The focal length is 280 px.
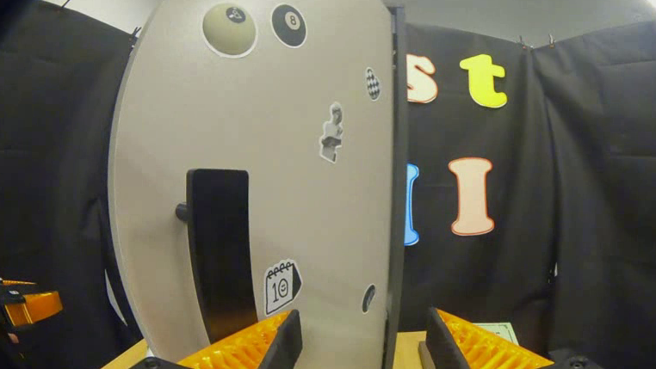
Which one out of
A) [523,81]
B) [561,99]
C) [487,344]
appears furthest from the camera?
[523,81]

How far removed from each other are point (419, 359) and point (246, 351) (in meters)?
0.733

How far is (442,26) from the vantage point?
3.190ft

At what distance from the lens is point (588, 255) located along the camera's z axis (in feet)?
1.843

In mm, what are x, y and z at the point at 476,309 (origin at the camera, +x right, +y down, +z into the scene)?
(541, 527, 822)

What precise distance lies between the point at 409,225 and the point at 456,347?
794 mm

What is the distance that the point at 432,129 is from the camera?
2.921 feet

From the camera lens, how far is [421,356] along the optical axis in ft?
1.963

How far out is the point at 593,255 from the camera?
54.2 cm

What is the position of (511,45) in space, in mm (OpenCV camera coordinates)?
(831, -779, 941)

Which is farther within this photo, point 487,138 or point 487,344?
point 487,138

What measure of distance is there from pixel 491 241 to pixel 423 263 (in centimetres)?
27.6

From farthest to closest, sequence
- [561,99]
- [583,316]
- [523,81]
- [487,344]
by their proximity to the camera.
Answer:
[523,81] → [561,99] → [583,316] → [487,344]

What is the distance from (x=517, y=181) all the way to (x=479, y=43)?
2.354 ft

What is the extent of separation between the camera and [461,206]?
2.844 ft

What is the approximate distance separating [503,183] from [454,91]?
43.5cm

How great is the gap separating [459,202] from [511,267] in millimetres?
350

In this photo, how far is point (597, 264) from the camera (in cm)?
52.1

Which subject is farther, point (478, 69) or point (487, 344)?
point (478, 69)

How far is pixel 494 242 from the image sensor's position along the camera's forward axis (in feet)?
2.774

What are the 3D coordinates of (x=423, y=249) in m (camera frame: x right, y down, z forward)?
(0.314, 0.243, 0.856)

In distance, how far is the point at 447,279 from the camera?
846mm
